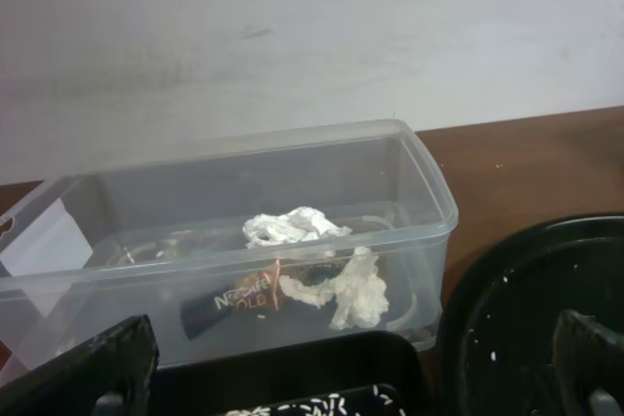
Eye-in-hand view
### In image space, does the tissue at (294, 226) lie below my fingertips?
no

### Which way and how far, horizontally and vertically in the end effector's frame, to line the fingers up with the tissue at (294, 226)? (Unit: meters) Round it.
0.06 meters left, 0.13 meters down

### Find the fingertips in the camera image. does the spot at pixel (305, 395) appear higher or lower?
lower

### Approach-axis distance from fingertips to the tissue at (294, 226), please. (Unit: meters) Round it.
0.26 meters

